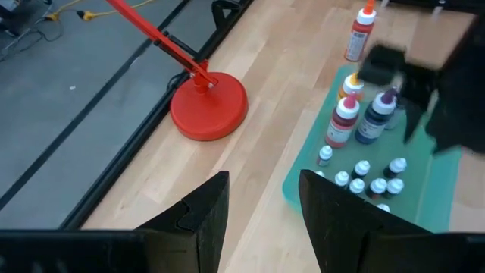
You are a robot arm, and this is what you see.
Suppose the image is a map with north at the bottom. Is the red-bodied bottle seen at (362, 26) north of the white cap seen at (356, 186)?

no

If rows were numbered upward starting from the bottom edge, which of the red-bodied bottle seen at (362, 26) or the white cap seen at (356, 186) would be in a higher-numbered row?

the red-bodied bottle

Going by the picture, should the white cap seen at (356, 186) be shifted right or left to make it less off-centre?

left

